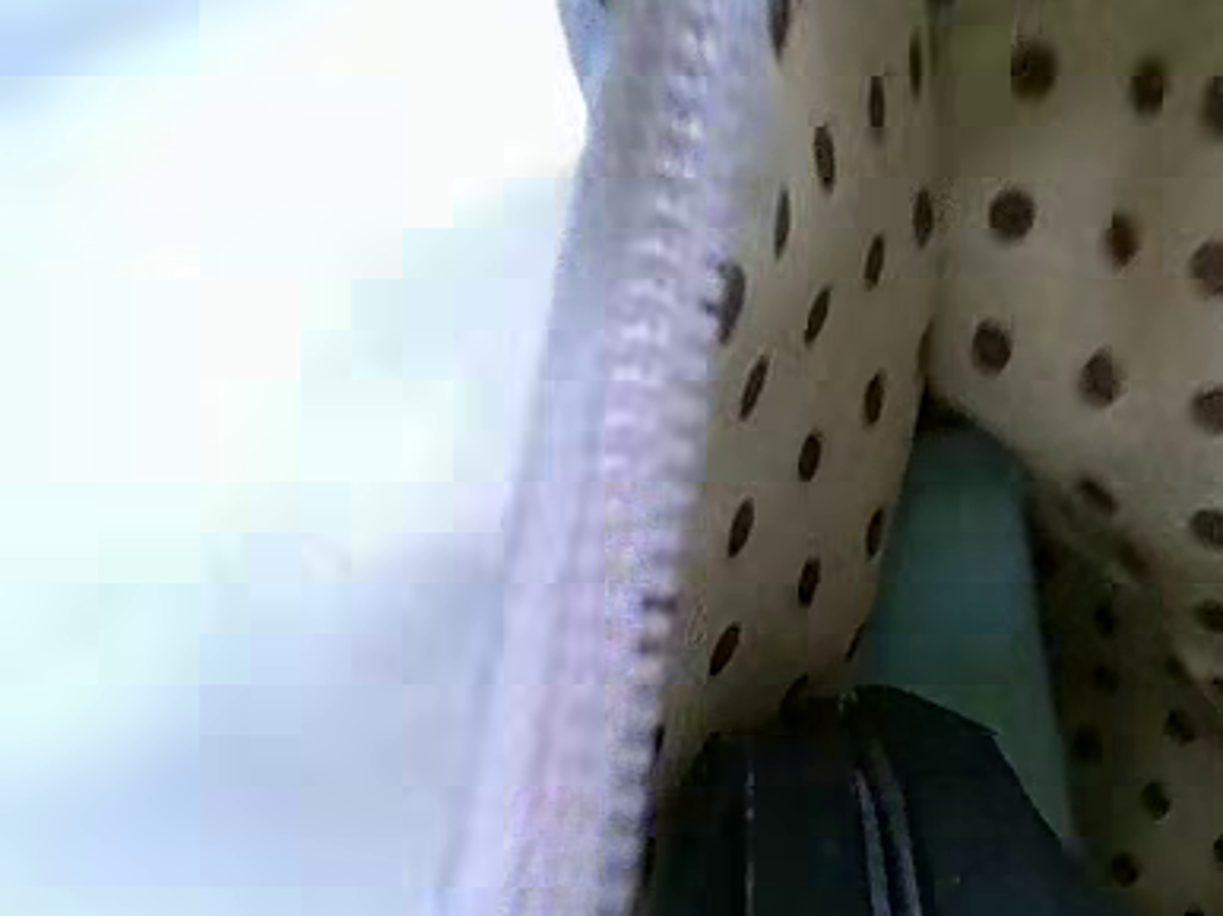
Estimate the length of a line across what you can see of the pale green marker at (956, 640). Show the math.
Actual size ~ 1.5 cm
Edges: (859, 655), (1038, 628)
Apparent size = sqrt((1038 - 859)**2 + (655 - 628)**2) = 181 px
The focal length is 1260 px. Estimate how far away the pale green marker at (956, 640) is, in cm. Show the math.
Distance = focal length * actual size / apparent size = 1260 * 1.5 / 181 = 10.4 cm
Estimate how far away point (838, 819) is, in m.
0.069
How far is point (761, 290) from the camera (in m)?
0.067
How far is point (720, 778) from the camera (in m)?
0.072
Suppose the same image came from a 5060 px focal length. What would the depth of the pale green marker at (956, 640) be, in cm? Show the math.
Distance = focal length * actual size / apparent size = 5060 * 1.5 / 181 = 41.9 cm
